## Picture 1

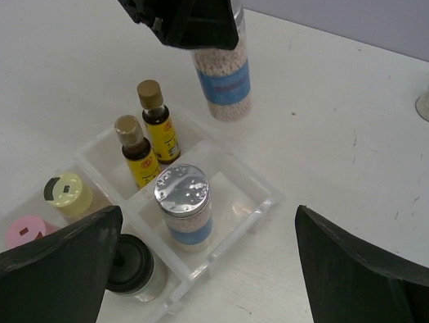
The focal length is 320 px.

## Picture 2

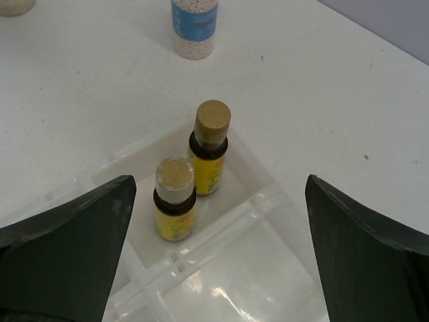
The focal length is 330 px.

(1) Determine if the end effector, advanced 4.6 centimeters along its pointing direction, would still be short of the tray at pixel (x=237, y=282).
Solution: nope
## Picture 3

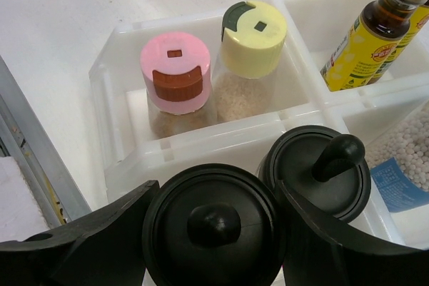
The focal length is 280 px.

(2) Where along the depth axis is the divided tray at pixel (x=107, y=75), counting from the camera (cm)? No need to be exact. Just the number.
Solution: 25
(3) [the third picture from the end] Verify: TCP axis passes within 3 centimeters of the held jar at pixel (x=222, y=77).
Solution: nope
